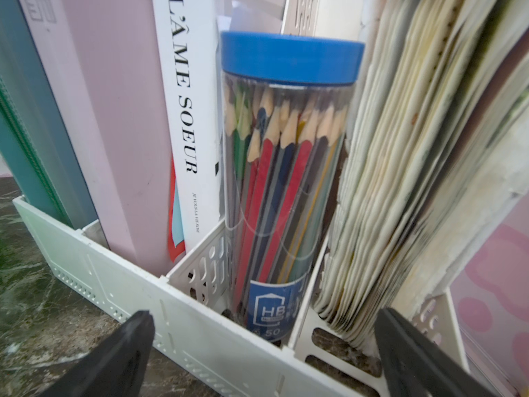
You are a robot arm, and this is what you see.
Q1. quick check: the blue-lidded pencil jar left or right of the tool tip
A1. right

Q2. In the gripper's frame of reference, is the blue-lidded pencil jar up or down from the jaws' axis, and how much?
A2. up by 0.085 m

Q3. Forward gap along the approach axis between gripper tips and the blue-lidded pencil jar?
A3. 0.034 m

